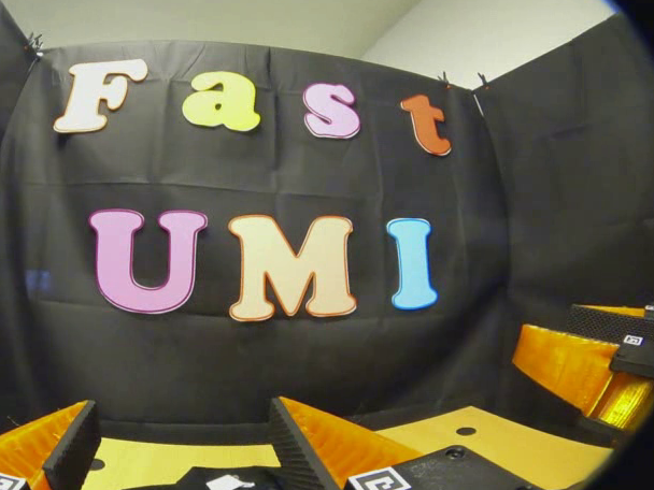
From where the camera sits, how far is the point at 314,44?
7.506 ft

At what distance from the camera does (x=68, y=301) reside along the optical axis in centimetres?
65.1

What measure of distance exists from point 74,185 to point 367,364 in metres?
0.970

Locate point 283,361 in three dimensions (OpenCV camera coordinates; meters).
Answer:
(-0.090, 0.327, 0.803)

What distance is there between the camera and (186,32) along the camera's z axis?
75.28 inches

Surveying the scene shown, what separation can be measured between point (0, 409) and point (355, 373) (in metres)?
0.983

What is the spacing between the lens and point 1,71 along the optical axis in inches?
19.71

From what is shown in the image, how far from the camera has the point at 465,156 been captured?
1100 millimetres

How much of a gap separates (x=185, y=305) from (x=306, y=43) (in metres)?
2.478

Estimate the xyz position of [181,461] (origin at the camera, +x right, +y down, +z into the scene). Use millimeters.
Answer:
(-226, 486, 495)

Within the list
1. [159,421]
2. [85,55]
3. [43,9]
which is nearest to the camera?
[159,421]

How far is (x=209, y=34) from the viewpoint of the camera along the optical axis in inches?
78.52

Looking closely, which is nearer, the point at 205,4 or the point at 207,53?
the point at 207,53

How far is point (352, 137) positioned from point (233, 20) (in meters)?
1.823

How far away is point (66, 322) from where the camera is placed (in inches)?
25.14

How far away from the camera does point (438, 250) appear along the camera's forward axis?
38.76 inches
